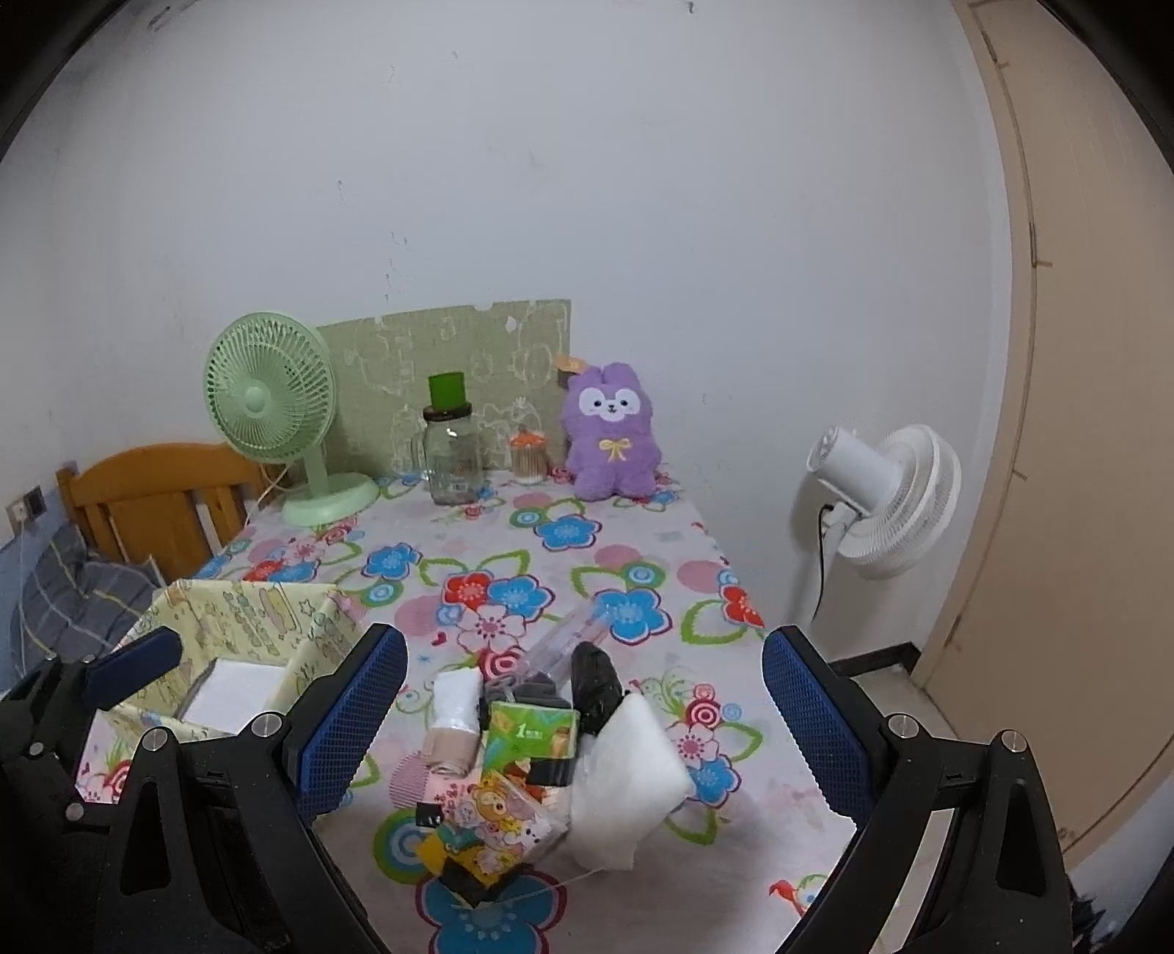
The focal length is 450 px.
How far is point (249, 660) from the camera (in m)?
0.314
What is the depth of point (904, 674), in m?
1.116
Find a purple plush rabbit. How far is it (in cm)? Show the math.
Pixel: (613, 455)
Edges: (568, 437), (650, 428)
Size in pixels = sqrt((650 - 568)**2 + (437 - 428)**2) = 82 px
Real size ~ 12.2 cm
Depth = focal length * real size / size in pixels = 450 * 12.2 / 82 = 67.0 cm
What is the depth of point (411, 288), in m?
0.643
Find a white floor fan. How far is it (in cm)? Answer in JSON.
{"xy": [899, 492], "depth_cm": 61.5}
